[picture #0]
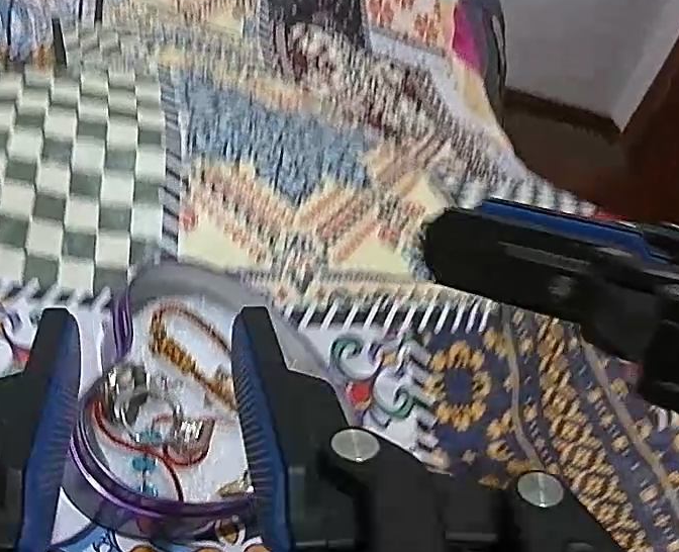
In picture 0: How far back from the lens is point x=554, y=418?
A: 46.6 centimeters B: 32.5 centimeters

B

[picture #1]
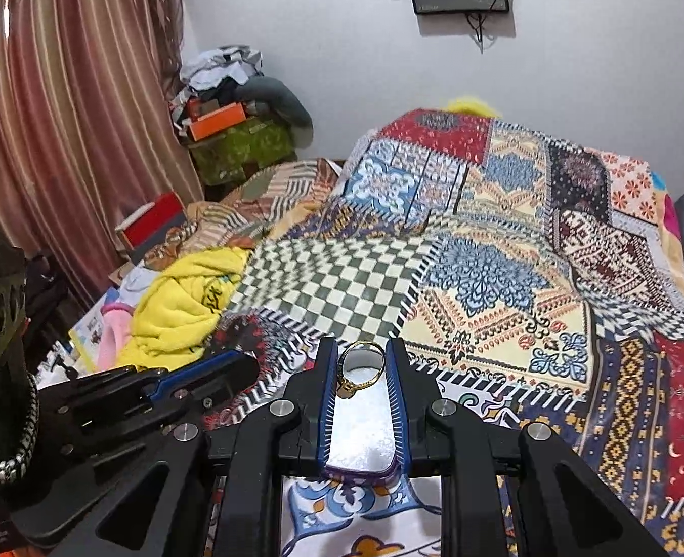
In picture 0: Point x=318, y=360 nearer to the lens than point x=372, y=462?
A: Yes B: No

B

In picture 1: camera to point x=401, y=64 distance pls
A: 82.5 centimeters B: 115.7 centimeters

B

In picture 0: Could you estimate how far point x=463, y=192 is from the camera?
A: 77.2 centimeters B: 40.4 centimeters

B

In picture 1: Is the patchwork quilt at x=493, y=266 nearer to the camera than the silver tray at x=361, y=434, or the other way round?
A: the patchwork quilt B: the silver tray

B

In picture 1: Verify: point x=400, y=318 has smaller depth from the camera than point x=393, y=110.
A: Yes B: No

A

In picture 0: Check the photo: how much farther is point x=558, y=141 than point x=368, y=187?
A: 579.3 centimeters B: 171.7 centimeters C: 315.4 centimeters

B

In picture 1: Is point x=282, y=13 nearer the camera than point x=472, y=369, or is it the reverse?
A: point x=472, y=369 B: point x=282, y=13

A

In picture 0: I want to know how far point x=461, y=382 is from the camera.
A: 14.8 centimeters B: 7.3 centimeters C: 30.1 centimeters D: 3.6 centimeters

C

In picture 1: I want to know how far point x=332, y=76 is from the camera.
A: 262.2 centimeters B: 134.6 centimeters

B

